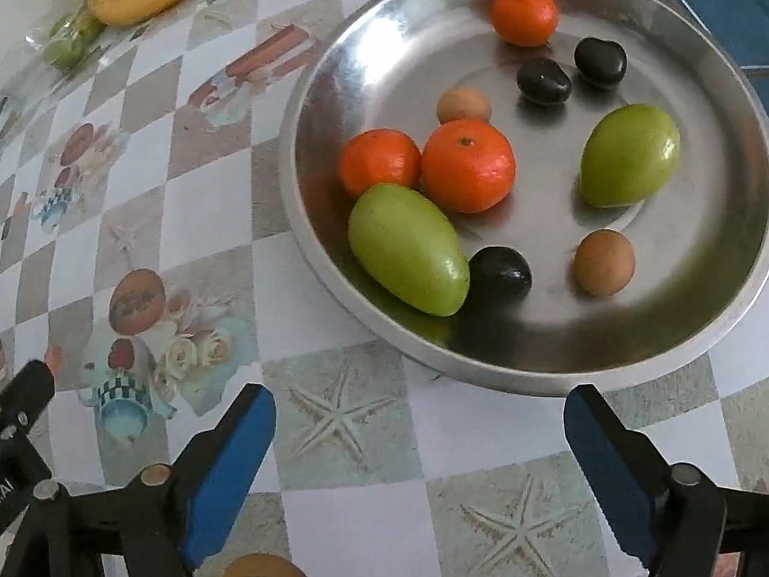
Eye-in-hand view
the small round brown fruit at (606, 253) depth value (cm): 15.1
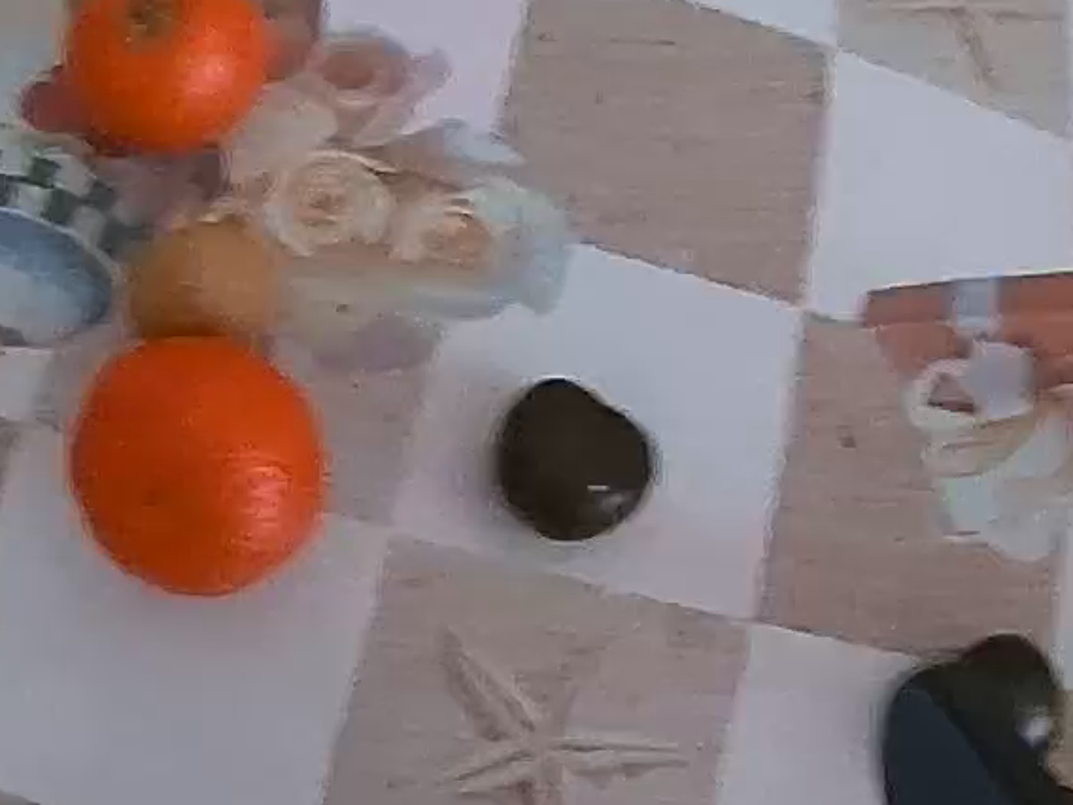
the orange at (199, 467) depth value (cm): 16.5
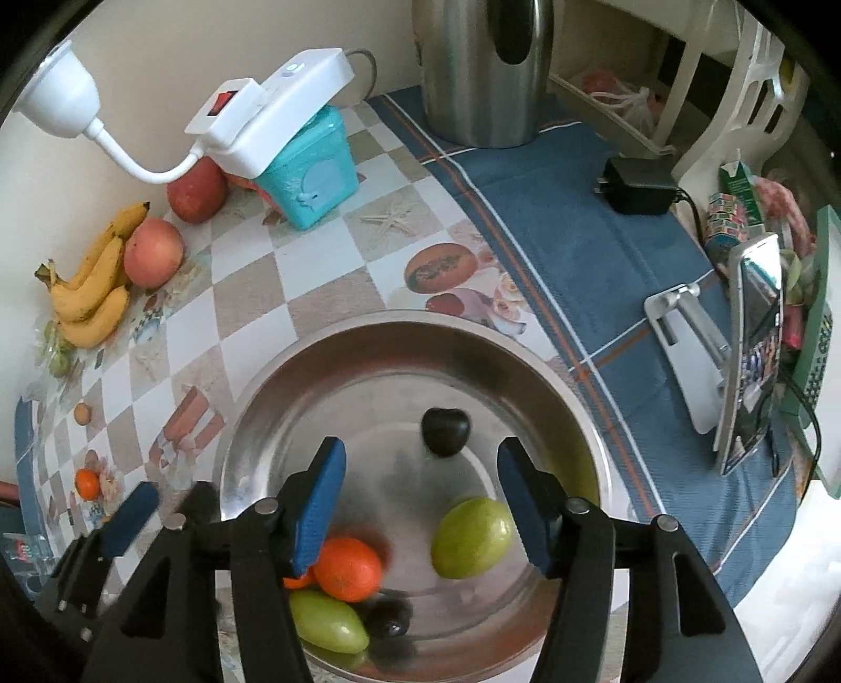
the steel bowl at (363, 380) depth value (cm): 20.3
